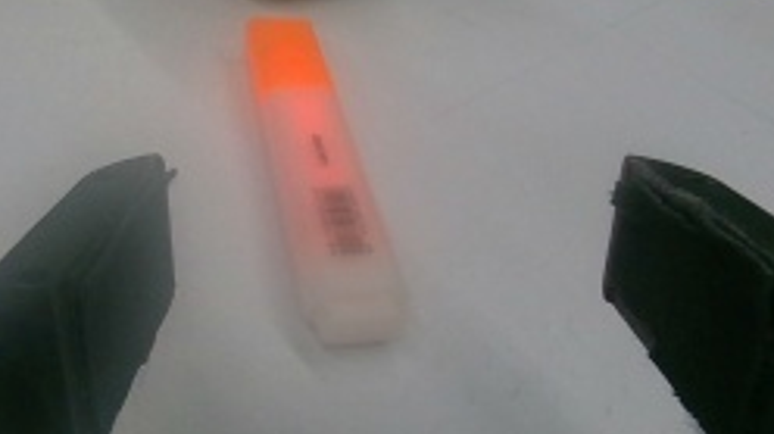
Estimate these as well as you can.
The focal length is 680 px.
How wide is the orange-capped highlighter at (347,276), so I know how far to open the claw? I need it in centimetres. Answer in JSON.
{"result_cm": 2.2}

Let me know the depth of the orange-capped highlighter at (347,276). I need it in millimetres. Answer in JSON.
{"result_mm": 157}

